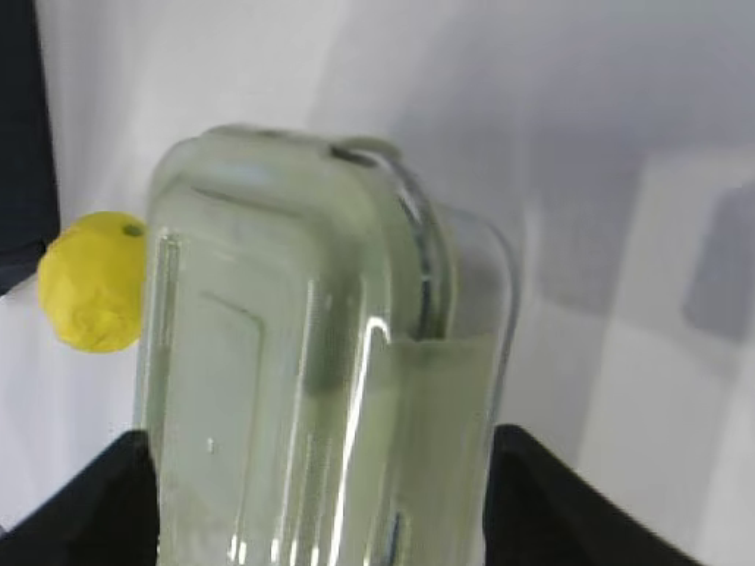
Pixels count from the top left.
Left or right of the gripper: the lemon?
Left

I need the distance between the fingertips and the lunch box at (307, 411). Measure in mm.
32 mm

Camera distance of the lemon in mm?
285 mm

